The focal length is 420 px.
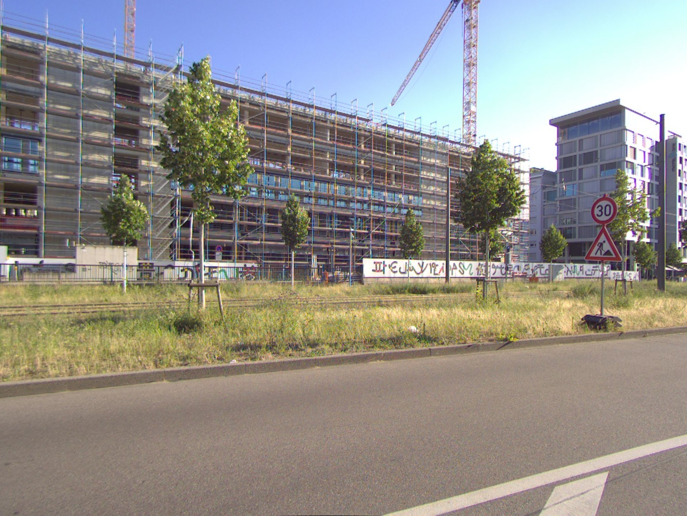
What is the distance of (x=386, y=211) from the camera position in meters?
58.6

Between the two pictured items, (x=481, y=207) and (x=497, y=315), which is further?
(x=481, y=207)

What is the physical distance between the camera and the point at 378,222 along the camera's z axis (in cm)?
5690

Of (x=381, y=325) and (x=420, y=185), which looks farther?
(x=420, y=185)

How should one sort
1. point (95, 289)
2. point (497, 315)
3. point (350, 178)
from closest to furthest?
point (497, 315)
point (95, 289)
point (350, 178)

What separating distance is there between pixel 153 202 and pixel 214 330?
1516 inches

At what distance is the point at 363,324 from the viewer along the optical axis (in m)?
8.46

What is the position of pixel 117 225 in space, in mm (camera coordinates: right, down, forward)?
(-11918, -1615, 21981)

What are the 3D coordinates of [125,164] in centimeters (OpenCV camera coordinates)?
(-2361, -973, 4523)

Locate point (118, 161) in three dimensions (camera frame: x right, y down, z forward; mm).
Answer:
(-24142, -9894, 44875)

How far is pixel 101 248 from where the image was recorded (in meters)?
33.8

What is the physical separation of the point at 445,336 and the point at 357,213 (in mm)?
48020

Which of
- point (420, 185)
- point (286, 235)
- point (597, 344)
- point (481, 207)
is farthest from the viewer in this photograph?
point (420, 185)

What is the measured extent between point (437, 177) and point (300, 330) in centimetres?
5785

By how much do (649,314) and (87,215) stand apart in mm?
41976

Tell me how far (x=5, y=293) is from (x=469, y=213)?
1934 centimetres

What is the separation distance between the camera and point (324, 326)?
891 centimetres

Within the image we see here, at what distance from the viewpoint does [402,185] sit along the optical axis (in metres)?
58.1

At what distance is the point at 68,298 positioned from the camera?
17.0 metres

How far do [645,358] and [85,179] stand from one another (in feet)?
142

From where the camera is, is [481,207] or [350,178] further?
[350,178]

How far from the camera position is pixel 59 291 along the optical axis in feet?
64.5

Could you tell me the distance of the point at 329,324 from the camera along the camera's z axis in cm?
880
